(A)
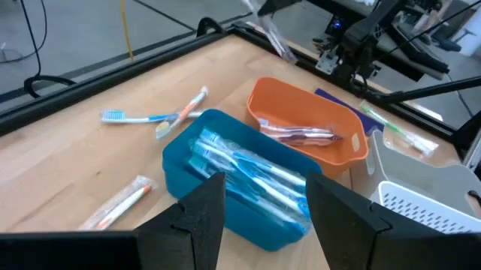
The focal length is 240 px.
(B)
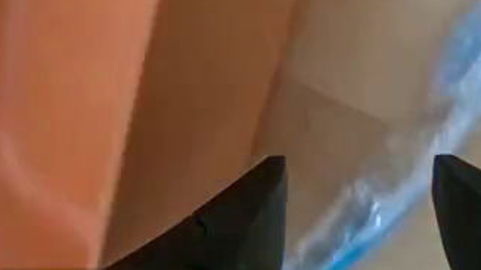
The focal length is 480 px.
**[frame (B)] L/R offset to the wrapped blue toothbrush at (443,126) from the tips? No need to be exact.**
Estimate: 3 cm right.

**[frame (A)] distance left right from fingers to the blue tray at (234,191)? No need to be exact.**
2 cm left, more or less.

